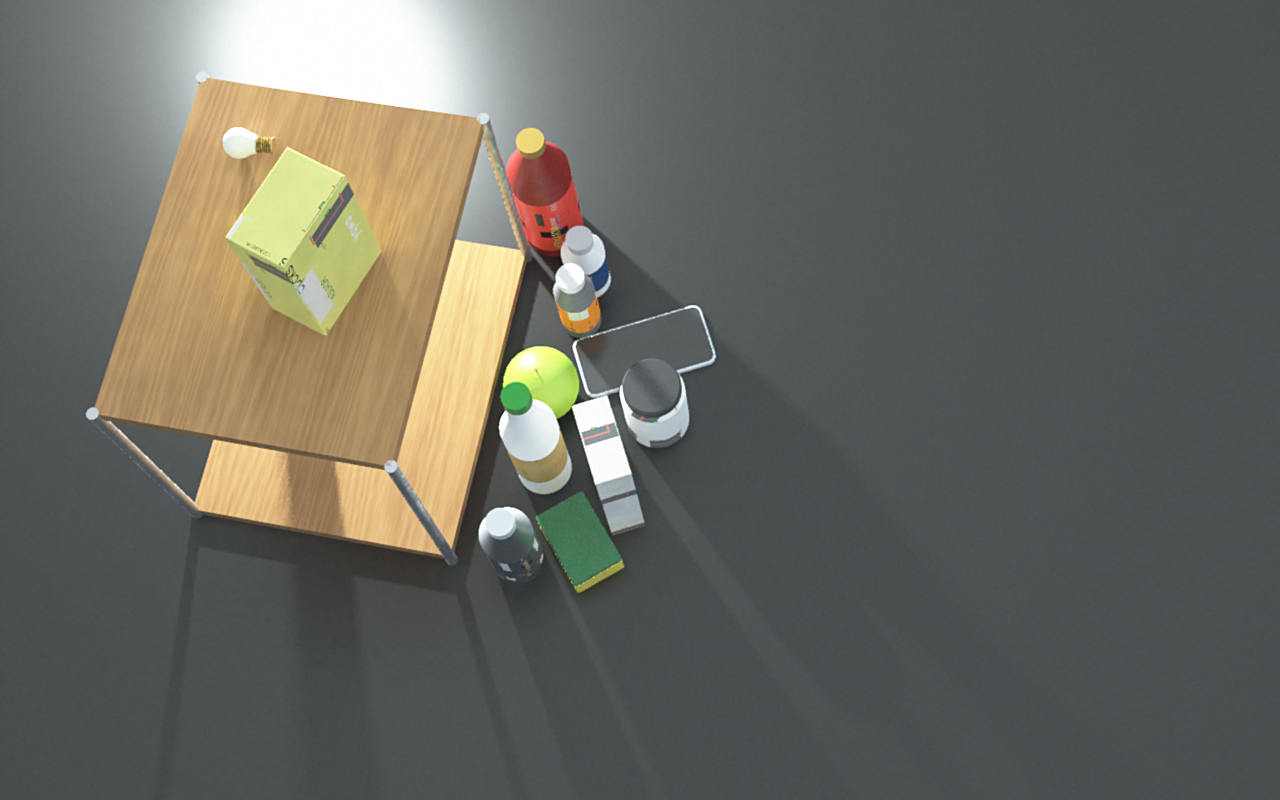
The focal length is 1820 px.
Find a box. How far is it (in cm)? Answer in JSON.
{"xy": [609, 465], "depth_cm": 183.0}
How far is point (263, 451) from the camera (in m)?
2.05
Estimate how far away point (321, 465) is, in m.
2.04
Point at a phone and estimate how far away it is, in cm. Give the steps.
Pixel: (640, 342)
Opposite edges: (580, 370), (707, 333)
Span in pixels = √((707 − 580)² + (370 − 333)²) = 132 px
Real span ≈ 15.0 cm
Depth = focal length × real span ÷ span in pixels = 1820 × 15.0 ÷ 132 = 206.8 cm
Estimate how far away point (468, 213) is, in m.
2.15
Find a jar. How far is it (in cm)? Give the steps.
Pixel: (655, 403)
Opposite edges: (624, 408), (685, 398)
Span in pixels = √((685 − 624)² + (408 − 398)²) = 62 px
Real span ≈ 6.5 cm
Depth = focal length × real span ÷ span in pixels = 1820 × 6.5 ÷ 62 = 190.8 cm
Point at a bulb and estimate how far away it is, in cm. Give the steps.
Pixel: (247, 143)
Opposite edges: (223, 143), (275, 143)
Span in pixels = 275 − 223 = 52 px
Real span ≈ 5.1 cm
Depth = focal length × real span ÷ span in pixels = 1820 × 5.1 ÷ 52 = 178.5 cm
